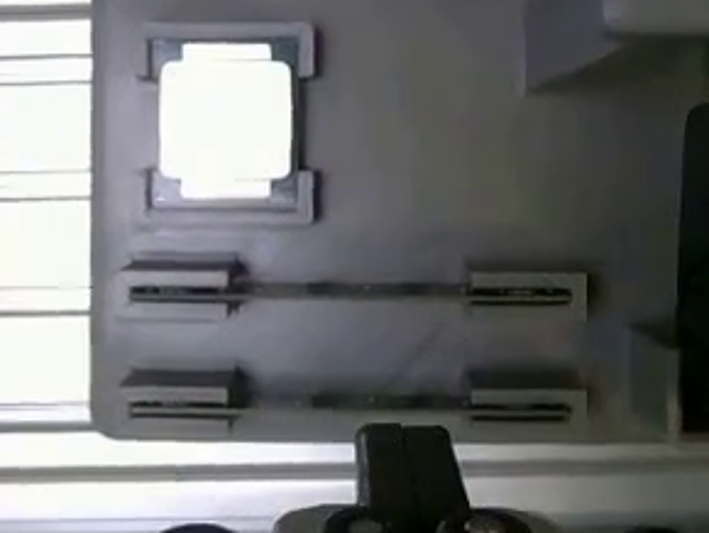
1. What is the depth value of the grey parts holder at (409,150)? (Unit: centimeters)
Maybe 31.7cm.
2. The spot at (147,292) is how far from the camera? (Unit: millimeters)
Around 300mm.
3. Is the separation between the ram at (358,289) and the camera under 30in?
Yes.
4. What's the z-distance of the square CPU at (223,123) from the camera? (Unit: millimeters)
It's 303mm away.
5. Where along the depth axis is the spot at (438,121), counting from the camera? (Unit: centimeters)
Maybe 31.6cm.
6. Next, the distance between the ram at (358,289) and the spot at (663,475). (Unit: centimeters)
Roughly 12.1cm.
